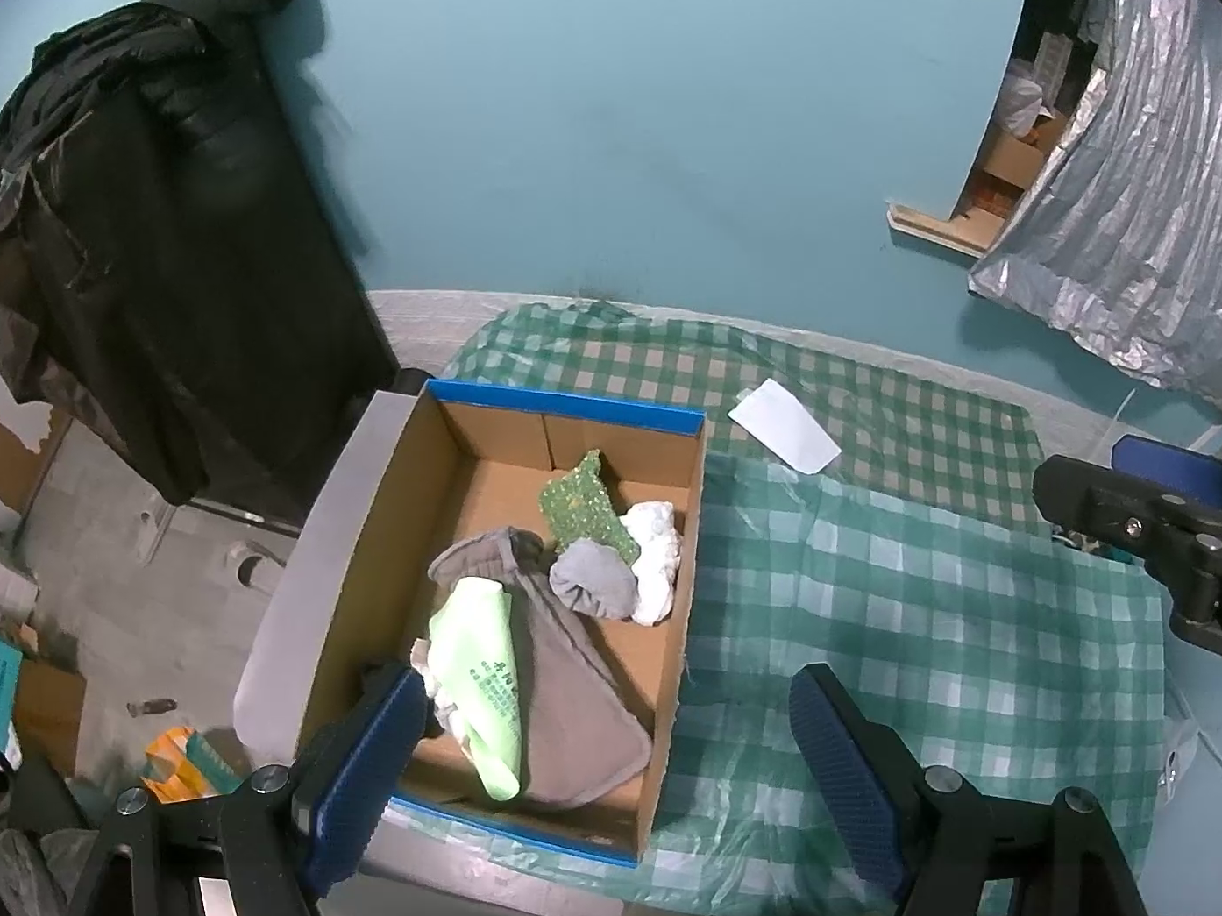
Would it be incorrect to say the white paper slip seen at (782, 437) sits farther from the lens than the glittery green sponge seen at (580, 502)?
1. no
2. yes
1
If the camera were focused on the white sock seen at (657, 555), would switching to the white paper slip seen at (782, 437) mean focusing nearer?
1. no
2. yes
1
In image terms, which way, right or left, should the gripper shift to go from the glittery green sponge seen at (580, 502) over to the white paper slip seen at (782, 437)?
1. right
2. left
1
